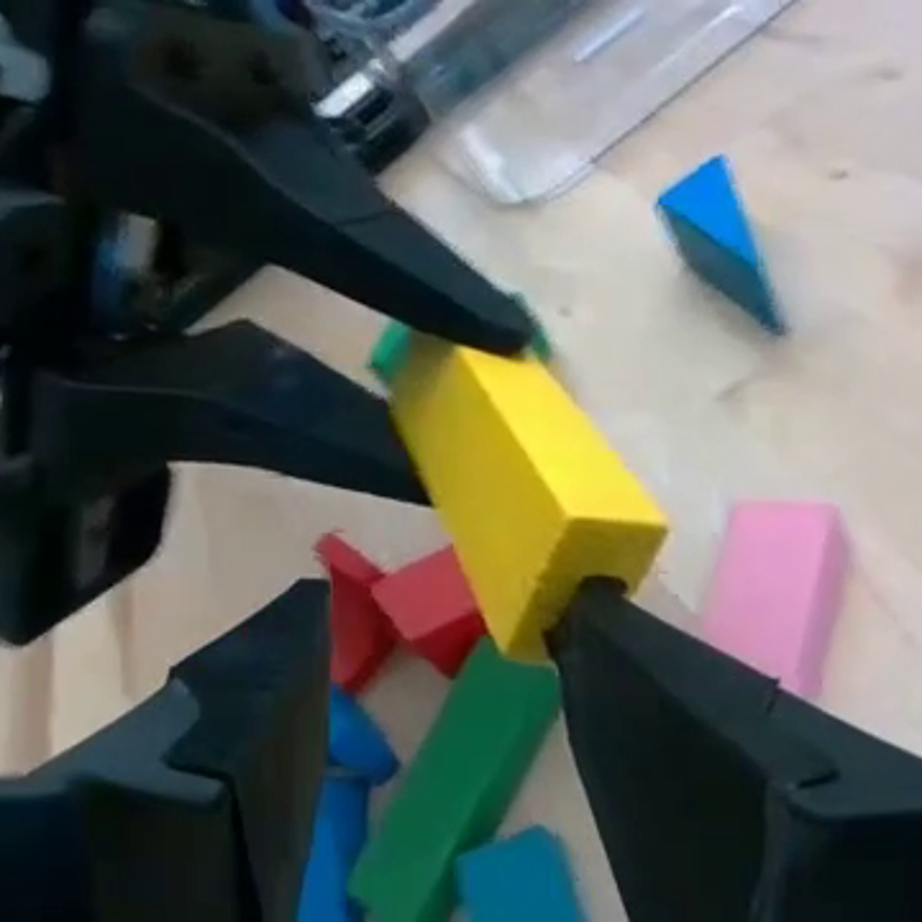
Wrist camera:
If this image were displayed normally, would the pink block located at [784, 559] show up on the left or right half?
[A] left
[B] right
B

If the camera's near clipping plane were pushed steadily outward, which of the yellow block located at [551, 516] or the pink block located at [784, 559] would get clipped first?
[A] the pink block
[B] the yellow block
B

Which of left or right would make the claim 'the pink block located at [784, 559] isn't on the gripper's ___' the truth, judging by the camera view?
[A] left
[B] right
A

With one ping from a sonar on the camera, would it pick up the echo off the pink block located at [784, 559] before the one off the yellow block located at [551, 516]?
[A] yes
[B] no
B

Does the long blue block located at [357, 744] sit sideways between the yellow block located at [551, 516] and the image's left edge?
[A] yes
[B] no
A

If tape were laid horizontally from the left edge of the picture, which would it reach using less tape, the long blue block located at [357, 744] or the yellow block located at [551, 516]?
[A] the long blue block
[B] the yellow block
A

